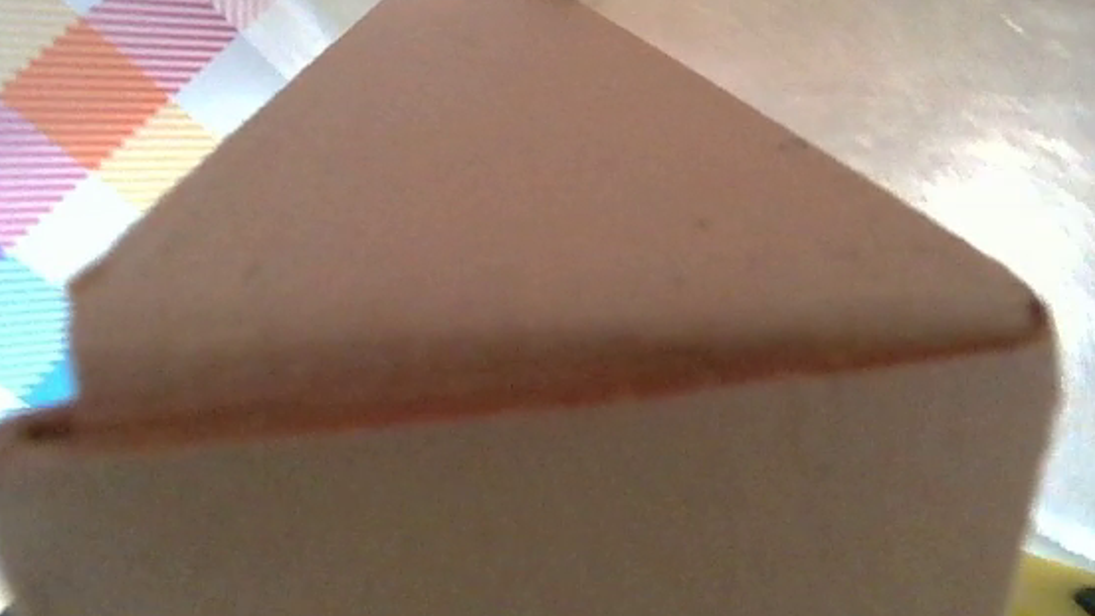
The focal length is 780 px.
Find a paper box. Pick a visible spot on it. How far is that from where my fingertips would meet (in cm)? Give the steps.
Where the fingertips would meet: at (563, 514), depth ≈ 9.3 cm
Paper box: at (513, 371), depth ≈ 4.2 cm
Ahead = object depth - fingertip depth = 4.2 - 9.3 = -5.1 cm
Right of the fingertips ≈ -0.4 cm
Down from the fingertips ≈ -2.7 cm
Distance = √(ahead² + right² + down²) = √((-5.1)² + (-0.4)² + (-2.7)²) = 5.8 cm
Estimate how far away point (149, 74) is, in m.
0.637
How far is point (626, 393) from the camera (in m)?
0.042
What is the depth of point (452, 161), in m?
0.066
